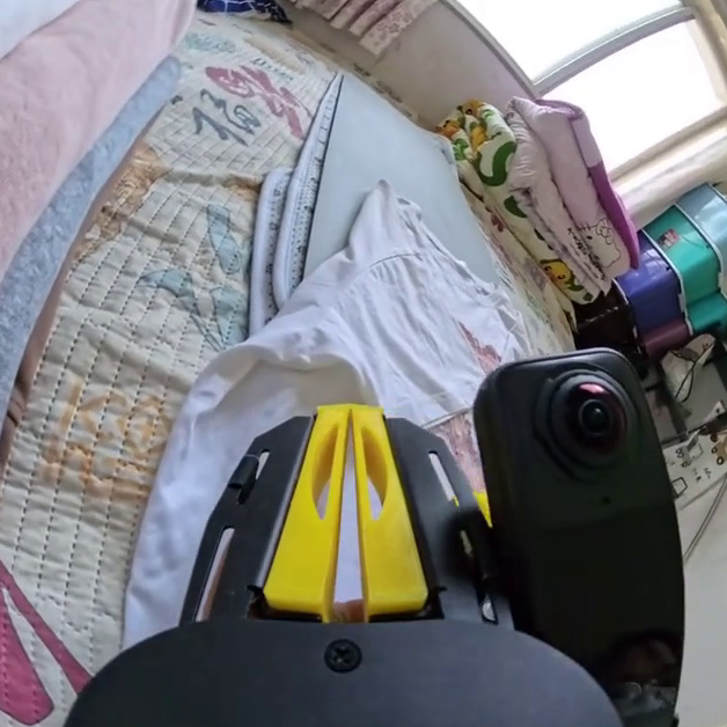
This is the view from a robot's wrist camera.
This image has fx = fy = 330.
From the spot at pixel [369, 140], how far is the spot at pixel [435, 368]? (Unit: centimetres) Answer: 49.4 centimetres
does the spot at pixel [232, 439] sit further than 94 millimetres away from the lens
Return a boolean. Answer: true
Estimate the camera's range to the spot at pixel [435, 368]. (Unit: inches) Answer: 12.3 inches
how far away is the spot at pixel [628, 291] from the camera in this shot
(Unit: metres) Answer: 1.444 metres
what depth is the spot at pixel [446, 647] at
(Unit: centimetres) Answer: 4.1 centimetres
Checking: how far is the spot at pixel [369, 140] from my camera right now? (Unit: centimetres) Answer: 54.6 centimetres
